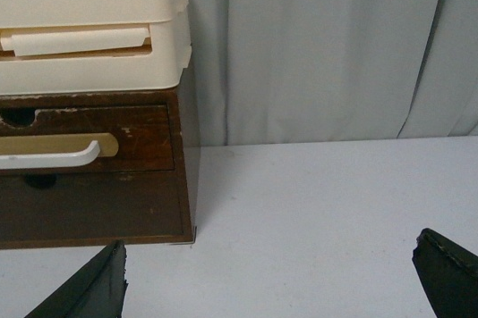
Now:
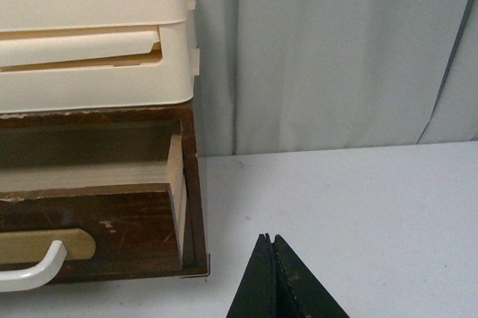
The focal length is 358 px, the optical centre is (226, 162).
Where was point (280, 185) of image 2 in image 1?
[265, 171]
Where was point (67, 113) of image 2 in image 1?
[74, 95]
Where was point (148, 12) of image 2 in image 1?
[140, 12]
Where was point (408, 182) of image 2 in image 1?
[383, 171]
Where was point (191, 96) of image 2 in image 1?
[176, 83]
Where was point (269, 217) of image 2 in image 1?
[252, 197]
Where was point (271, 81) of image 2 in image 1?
[259, 78]
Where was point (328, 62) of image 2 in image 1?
[310, 60]
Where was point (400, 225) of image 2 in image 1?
[370, 207]
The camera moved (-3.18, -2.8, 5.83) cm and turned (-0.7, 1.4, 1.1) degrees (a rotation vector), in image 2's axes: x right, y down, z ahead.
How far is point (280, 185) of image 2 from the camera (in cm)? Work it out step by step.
Match in image 1: (265, 171)
Lens distortion: small
Corrected for the turn = (265, 171) rotated by (0.7, -1.4, -1.1) degrees = (256, 166)
Disparity in x = 256 - 280 = -24 px
Pixels from centre = 256 - 226 = 30 px
Depth = (focal length * move right - pixels from centre * move ahead) / disparity = (358 * (-3.18) - 30 * 5.83) / (-24) = (-1138.44 - 174.9) / (-24) = -1313.34 / (-24) = 54.7 cm
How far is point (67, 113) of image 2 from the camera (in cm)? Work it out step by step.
Match in image 1: (74, 95)
Lens distortion: small
Corrected for the turn = (74, 95) rotated by (0.7, -1.4, -1.1) degrees = (62, 93)
Disparity in y = 93 - 113 = -20 px
Pixels from centre = 93 - 162 = -69 px
Depth = (focal length * move down - pixels from centre * move ahead) / disparity = (358 * (-2.8) - (-69) * 5.83) / (-20) = (-1002.4 - (-402.27)) / (-20) = -600.13 / (-20) = 30.0 cm
